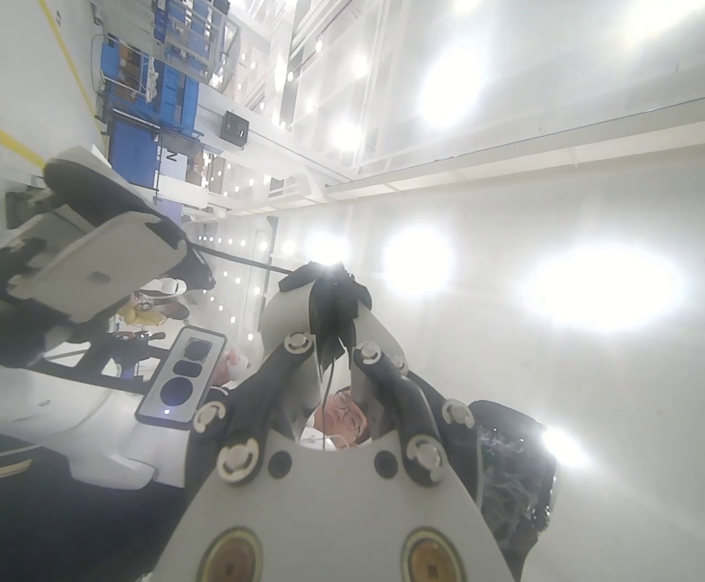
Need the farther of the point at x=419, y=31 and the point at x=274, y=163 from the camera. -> The point at x=274, y=163.
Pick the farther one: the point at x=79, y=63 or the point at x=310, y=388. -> The point at x=79, y=63.
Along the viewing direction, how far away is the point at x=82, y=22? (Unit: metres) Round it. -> 2.9m.
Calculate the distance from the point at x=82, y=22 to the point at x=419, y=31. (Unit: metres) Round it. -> 4.6m.
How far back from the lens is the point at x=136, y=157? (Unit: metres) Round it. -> 4.1m.
